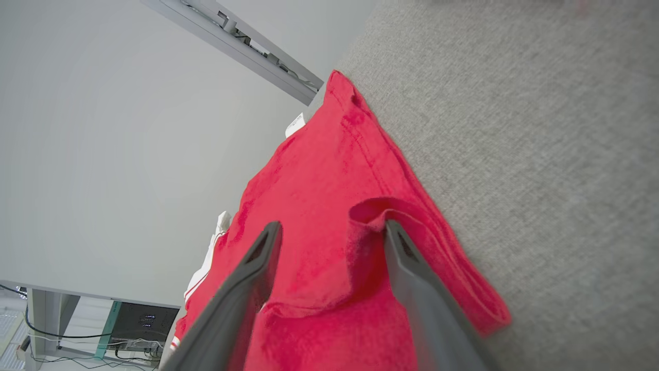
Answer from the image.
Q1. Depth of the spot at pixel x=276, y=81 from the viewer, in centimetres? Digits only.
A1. 56.4

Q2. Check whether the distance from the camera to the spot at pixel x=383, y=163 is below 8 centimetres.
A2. nope

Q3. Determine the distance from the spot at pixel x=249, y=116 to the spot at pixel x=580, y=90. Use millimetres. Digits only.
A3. 610

